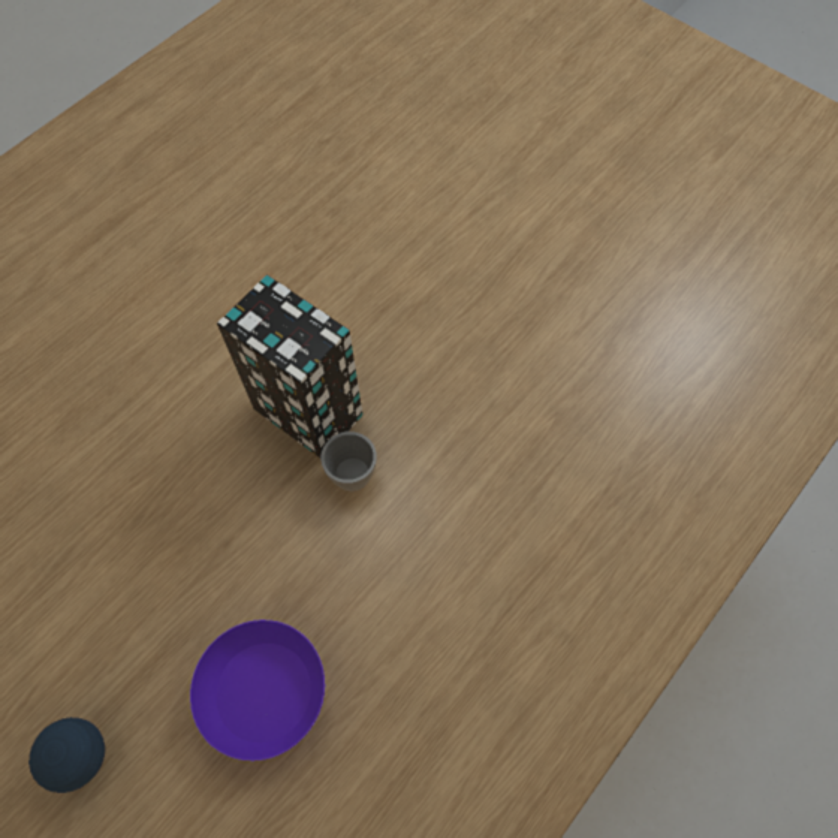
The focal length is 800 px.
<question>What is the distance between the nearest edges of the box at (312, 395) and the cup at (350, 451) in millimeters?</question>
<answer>8</answer>
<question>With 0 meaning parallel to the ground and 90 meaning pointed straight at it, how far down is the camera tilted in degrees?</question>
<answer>64</answer>
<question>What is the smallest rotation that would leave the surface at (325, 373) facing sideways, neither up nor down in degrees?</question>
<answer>0</answer>
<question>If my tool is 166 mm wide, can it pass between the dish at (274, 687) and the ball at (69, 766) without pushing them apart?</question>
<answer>no</answer>
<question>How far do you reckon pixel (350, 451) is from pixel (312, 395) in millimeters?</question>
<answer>137</answer>
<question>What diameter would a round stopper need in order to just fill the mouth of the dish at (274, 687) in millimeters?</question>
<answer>130</answer>
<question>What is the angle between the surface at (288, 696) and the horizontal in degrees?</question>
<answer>0</answer>
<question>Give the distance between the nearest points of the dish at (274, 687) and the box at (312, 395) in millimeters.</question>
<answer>194</answer>
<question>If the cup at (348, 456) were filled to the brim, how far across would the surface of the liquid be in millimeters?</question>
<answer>54</answer>
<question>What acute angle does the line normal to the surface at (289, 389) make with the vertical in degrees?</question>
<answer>90</answer>
